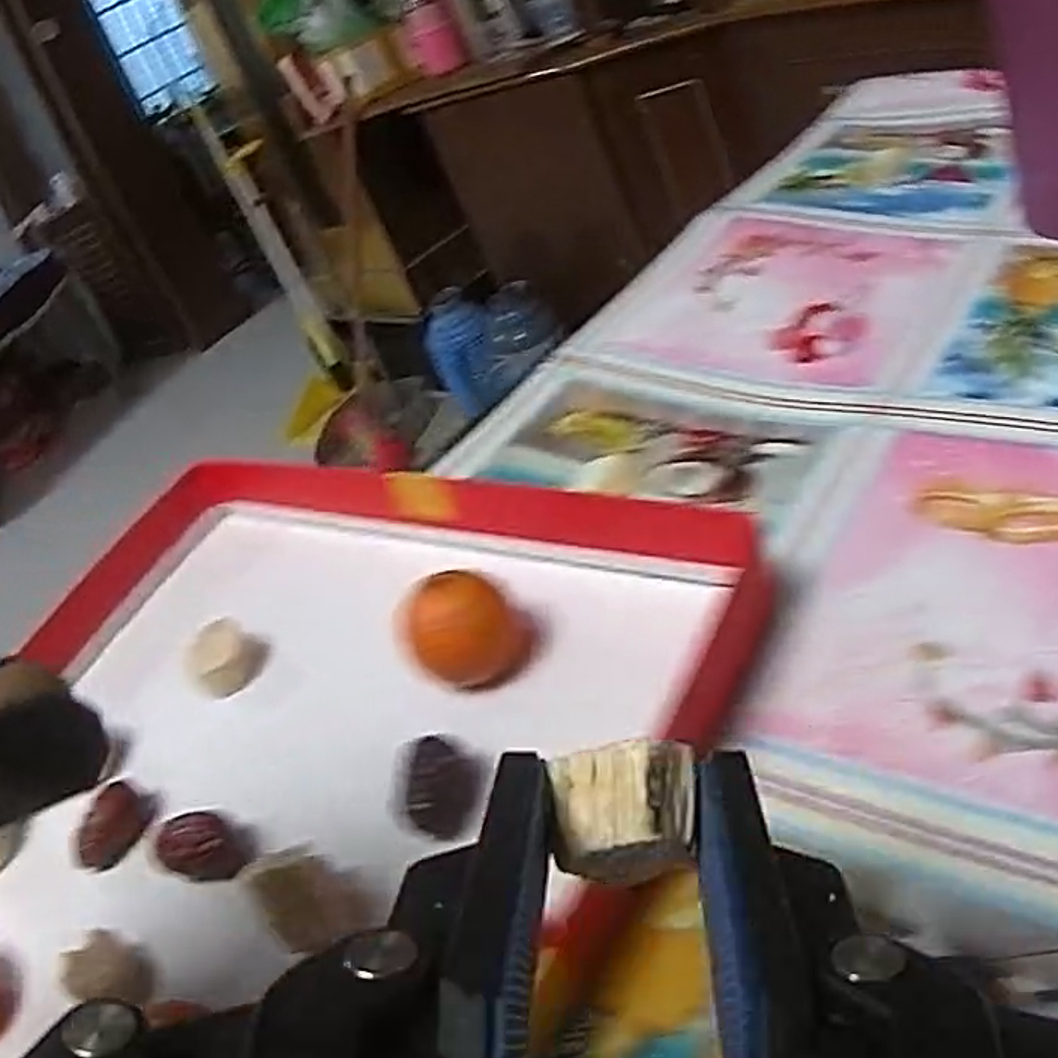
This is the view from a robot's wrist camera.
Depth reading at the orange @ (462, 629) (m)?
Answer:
0.246 m.
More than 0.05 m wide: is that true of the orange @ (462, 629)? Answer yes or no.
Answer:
No.
